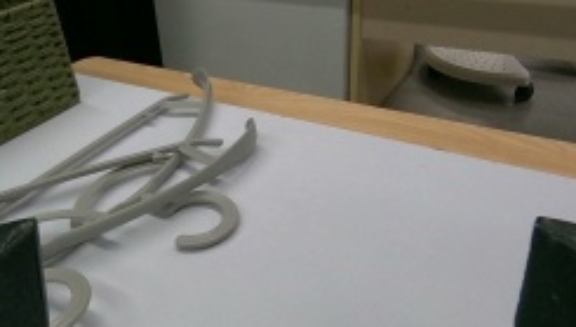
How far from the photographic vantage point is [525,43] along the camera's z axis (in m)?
1.38

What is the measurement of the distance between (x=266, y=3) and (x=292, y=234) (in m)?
1.38

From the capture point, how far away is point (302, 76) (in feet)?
5.56

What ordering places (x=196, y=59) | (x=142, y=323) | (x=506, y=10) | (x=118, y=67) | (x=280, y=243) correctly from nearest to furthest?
1. (x=142, y=323)
2. (x=280, y=243)
3. (x=118, y=67)
4. (x=506, y=10)
5. (x=196, y=59)

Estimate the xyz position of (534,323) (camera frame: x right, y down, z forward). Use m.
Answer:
(0.042, 0.027, 0.090)

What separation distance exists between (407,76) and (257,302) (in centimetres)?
188.8

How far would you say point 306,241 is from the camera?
356mm

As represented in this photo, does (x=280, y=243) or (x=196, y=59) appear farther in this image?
(x=196, y=59)

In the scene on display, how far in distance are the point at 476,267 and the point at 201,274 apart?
0.17 meters

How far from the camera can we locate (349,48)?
1584mm

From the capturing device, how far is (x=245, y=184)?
0.42 m

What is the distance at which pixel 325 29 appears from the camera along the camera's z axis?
5.197ft

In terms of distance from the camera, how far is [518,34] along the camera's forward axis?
137.6 cm

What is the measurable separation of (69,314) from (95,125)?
27.8 centimetres

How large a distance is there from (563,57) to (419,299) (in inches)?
49.22

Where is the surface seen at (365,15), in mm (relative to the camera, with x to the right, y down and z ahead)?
(216, -420, 1528)

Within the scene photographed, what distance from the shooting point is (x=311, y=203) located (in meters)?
0.39

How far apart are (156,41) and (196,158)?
4.199ft

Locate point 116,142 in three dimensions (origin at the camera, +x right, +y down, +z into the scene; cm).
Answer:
(-16.9, -2.1, 49.0)

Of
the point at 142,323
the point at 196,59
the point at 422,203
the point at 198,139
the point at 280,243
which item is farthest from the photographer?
the point at 196,59

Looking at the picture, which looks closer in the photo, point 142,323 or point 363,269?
point 142,323

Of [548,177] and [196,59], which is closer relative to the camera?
[548,177]

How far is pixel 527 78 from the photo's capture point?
5.938 feet
